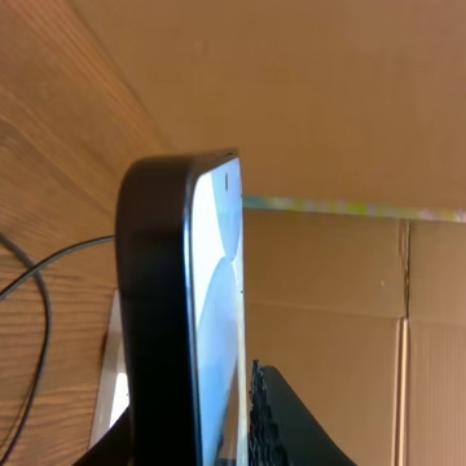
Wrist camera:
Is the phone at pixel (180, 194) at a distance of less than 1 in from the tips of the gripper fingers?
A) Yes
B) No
B) No
